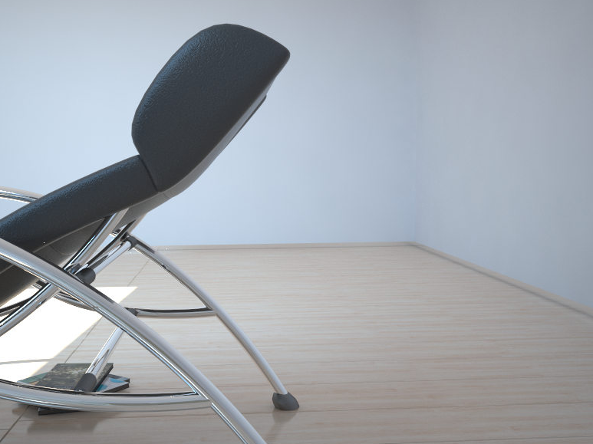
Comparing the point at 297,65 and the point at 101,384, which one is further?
the point at 297,65

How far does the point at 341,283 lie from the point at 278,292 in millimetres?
493

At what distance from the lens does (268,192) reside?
6.04 m

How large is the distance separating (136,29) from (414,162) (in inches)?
106

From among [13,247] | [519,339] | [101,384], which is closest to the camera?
[13,247]

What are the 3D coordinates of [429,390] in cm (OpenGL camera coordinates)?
(42, -53, -215)

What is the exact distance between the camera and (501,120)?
4.27 metres

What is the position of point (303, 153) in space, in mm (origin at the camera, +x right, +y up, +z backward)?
(59, 602, -6044)

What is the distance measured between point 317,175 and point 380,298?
2.54 meters

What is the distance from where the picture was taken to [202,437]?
5.79 ft

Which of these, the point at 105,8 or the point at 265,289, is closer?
the point at 265,289

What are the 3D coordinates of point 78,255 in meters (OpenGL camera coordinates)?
(-0.39, -0.06, -1.21)

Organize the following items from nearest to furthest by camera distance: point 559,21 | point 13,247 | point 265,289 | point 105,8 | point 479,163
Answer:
point 13,247 → point 559,21 → point 265,289 → point 479,163 → point 105,8

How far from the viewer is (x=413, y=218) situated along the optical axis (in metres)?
6.20

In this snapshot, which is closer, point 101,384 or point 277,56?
point 277,56

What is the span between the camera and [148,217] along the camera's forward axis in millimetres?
5941

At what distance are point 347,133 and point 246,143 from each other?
0.89 meters

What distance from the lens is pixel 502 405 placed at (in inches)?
79.6

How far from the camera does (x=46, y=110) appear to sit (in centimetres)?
578

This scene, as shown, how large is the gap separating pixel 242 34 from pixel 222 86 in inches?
3.7

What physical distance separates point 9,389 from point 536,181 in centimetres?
325

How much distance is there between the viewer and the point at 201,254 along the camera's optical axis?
562cm

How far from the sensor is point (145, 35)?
19.1 ft
